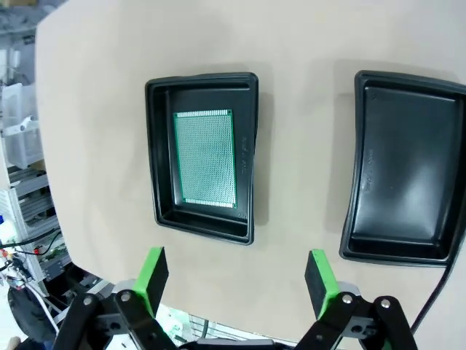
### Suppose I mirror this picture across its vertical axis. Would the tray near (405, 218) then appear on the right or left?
left

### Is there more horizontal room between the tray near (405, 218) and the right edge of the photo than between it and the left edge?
no

